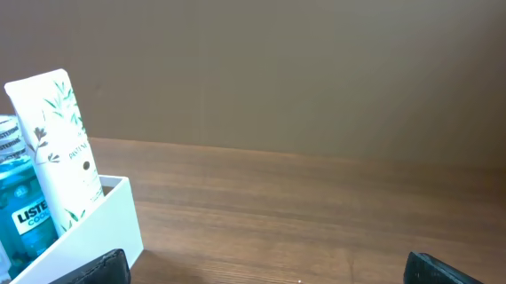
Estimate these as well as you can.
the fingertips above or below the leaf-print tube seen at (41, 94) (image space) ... below
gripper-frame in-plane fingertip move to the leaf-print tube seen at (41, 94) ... left: 190 millimeters, up: 22 millimeters
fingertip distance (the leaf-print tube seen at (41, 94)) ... 249 millimeters
